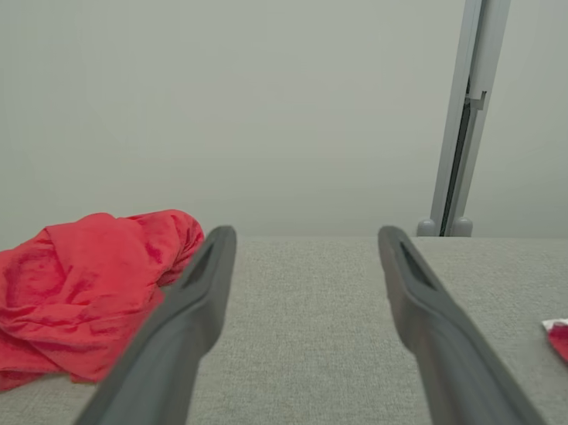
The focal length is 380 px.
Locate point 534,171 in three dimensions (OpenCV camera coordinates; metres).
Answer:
(0.519, -0.085, 0.734)

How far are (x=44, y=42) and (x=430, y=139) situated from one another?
71.4 centimetres

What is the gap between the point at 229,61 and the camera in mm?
670

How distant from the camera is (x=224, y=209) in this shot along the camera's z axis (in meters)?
0.790

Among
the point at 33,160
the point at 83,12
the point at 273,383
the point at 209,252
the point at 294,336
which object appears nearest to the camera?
the point at 209,252

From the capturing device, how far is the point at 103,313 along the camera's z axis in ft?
0.898

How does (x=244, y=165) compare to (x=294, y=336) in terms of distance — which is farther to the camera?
(x=244, y=165)

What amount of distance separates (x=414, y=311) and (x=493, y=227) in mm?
840

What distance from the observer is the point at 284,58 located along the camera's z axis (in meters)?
0.662

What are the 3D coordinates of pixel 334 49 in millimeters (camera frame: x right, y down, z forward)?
(88, -287, 652)

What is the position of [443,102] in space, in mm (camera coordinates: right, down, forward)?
(297, -206, 679)

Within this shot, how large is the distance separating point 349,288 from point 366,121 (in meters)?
0.437

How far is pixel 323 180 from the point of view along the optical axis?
751mm

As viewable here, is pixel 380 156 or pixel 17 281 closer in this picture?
pixel 17 281

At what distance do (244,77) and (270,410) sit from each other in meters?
0.578

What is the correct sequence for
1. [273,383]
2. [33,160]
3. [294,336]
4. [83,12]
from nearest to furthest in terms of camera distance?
[273,383]
[294,336]
[83,12]
[33,160]

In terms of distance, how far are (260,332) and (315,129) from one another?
1.599 feet

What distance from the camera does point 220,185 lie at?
768 millimetres

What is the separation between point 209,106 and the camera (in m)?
0.704

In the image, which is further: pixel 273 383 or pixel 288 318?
pixel 288 318

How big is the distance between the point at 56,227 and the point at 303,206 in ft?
1.590

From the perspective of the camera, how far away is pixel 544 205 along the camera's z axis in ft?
2.501

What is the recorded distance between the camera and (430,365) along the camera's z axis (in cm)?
6.9
